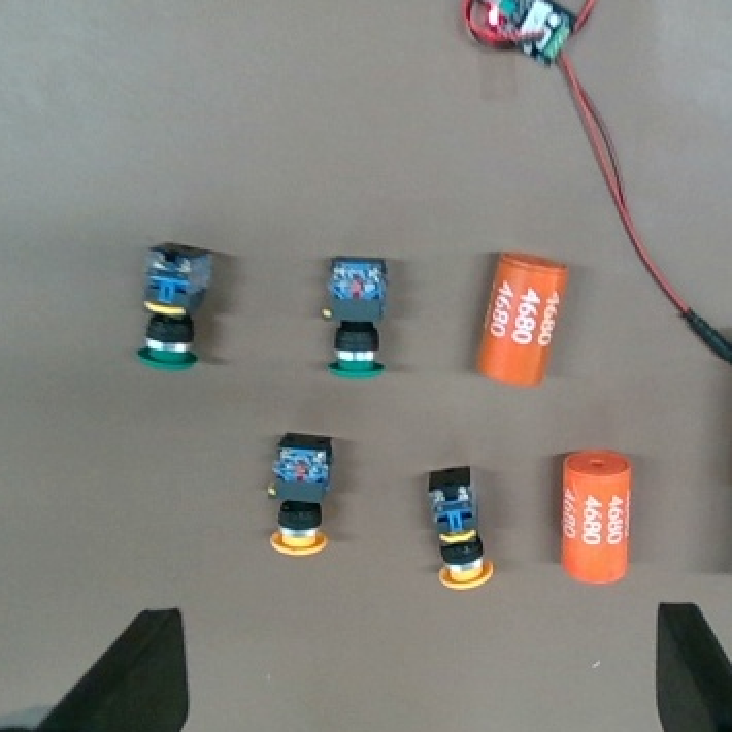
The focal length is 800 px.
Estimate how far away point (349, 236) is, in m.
0.533
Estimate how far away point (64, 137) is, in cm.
51.2
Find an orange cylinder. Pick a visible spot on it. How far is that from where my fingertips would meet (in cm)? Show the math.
Where the fingertips would meet: pixel (426, 624), depth ≈ 16.4 cm
Orange cylinder: pixel (526, 293), depth ≈ 50.1 cm
Ahead = object depth - fingertip depth = 50.1 - 16.4 = 33.7 cm
Right of the fingertips ≈ 4.2 cm
Down from the fingertips ≈ -8.0 cm
Straight-line distance = sqrt(ahead^2 + right^2 + down^2) = sqrt(33.7^2 + 4.2^2 + (-8.0)^2) = 34.9 cm
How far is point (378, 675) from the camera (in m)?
0.609
